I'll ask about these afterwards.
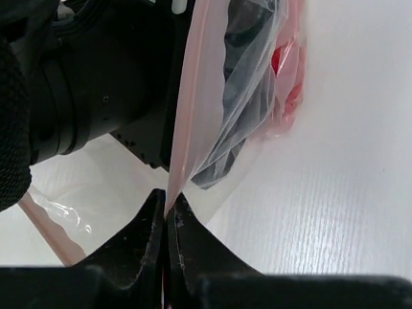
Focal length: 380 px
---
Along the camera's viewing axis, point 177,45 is 0.145 m out.
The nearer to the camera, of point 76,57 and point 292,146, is point 76,57.
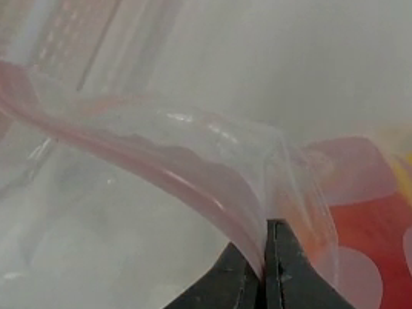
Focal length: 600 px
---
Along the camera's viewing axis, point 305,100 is 0.374 m out.
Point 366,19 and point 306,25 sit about 0.039 m from each other.
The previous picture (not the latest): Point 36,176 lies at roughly 0.306 m from the camera.
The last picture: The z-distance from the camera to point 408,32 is 0.358 m.
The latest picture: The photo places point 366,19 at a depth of 0.371 m.
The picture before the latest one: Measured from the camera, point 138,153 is 0.190 m away.
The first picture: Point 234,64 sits 0.163 m from the camera.
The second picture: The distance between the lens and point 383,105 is 0.354 m.
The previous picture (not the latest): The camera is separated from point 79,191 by 0.302 m.
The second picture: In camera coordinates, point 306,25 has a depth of 0.385 m.
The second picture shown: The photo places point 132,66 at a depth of 0.427 m.
